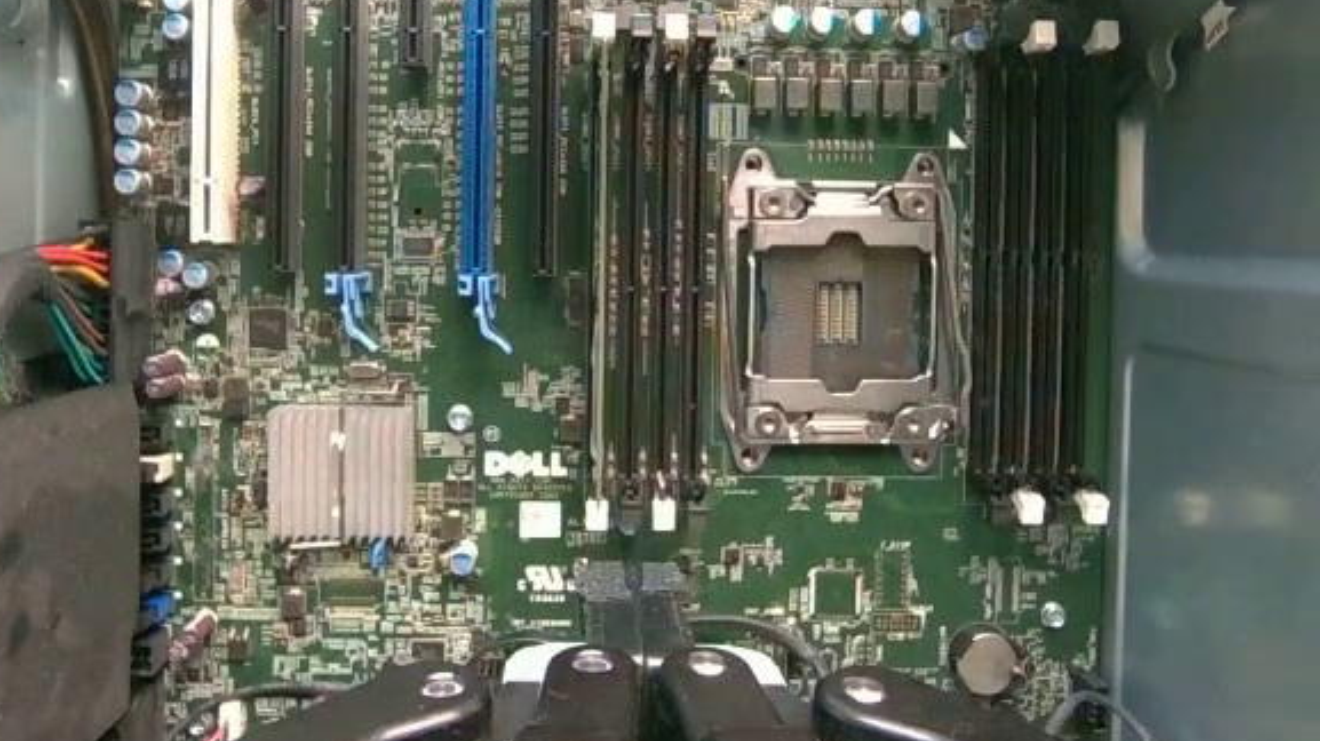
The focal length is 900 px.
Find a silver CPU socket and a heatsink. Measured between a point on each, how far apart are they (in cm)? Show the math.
Silver CPU socket: at (840, 303), depth ≈ 29.0 cm
Heatsink: at (342, 474), depth ≈ 28.0 cm
Offset in the image plane ≈ 16.7 cm
Depth offset = 29.0 − 28.0 = 1.0 cm
Distance = √(offset in the image plane² + depth offset²) = √(16.7² + 1.0²) = 16.7 cm
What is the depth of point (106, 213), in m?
0.288
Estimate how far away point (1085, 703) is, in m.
0.292
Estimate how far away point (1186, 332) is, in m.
0.262
